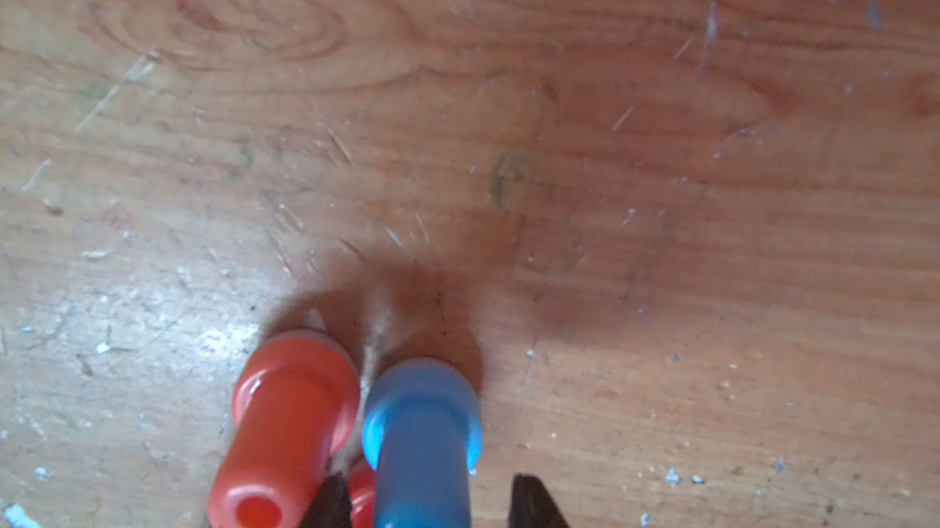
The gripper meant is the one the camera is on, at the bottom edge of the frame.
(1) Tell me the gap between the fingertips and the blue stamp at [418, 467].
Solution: 0.9 cm
